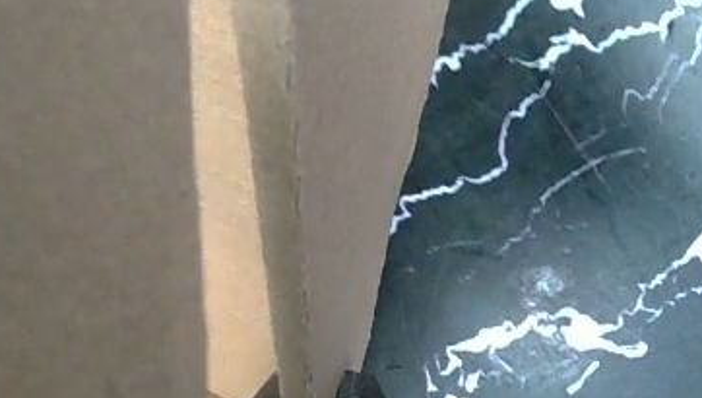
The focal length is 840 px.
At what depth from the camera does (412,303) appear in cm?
21.5

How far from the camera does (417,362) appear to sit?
0.718 feet

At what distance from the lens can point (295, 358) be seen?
114 millimetres

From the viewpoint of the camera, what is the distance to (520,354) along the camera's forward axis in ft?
0.694

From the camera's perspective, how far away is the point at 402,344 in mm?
219

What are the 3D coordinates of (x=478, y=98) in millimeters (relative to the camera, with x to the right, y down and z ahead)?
(29, -23, 197)

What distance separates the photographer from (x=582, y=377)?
0.685 ft

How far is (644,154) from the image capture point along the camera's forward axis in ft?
0.624

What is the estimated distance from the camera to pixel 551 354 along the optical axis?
20.9cm

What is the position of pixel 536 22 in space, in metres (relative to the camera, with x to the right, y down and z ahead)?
(0.041, -0.038, 0.189)

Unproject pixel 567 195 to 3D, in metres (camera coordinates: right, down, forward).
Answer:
(0.051, -0.001, 0.197)

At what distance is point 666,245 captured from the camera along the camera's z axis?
19.4 centimetres
